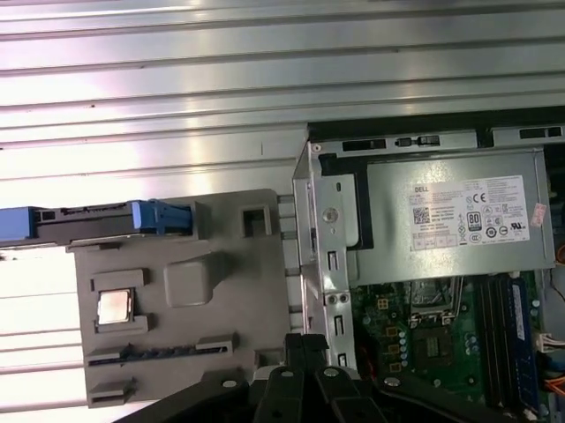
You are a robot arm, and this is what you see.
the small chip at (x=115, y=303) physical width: 3.3 centimetres.
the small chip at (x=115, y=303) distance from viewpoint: 35.6 centimetres.
